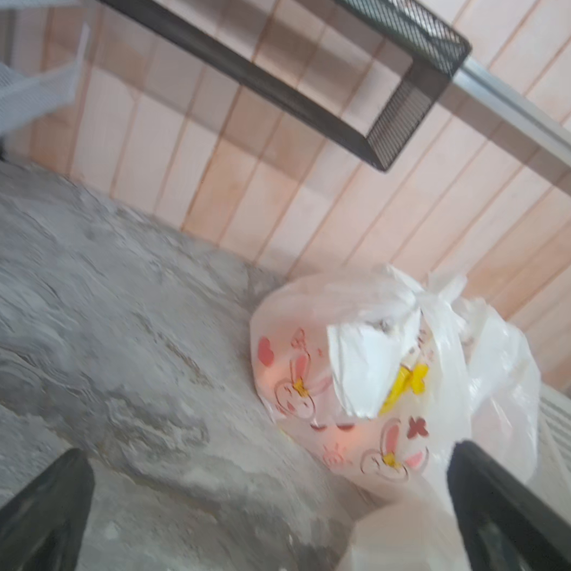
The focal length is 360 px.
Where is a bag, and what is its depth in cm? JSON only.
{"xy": [370, 389], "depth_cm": 28.0}
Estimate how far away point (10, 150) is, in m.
0.49
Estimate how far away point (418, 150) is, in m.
0.53
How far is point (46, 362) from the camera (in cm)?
33.7
